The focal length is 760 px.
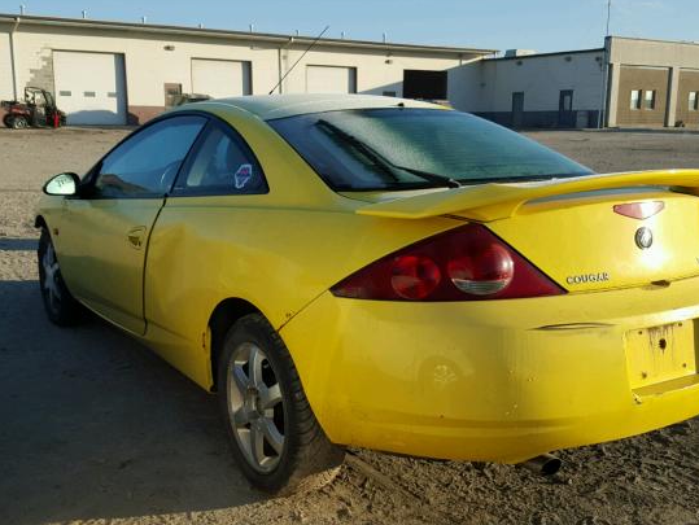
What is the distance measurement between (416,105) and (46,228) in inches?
112

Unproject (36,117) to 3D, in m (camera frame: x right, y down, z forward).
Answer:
(-15.23, -7.07, 37.50)

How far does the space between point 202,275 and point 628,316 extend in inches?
66.8

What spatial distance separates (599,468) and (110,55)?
45.0 metres

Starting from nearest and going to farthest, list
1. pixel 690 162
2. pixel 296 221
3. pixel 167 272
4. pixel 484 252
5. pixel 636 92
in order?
pixel 484 252 → pixel 296 221 → pixel 167 272 → pixel 690 162 → pixel 636 92

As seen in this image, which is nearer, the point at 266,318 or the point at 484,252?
the point at 484,252

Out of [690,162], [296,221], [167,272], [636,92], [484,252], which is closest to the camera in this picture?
[484,252]

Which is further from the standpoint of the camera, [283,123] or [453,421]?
[283,123]

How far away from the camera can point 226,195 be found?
3.21 metres

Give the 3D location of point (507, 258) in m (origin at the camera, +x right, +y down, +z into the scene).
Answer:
(0.49, -0.01, 2.35)

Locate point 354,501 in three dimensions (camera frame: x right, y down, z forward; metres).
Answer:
(0.02, 0.92, 2.91)

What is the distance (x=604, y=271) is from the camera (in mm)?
2431

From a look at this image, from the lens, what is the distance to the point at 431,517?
277 cm

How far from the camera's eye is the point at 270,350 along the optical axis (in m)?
2.77

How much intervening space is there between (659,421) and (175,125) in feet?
9.01

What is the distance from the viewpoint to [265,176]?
305 centimetres

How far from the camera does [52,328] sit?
17.0ft

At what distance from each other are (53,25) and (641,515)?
4460cm

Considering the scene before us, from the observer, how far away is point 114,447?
3.37 meters

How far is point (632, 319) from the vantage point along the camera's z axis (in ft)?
7.75

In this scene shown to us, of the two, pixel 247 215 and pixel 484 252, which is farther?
pixel 247 215

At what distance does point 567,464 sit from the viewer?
3.16m

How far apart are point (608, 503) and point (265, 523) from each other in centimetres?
130
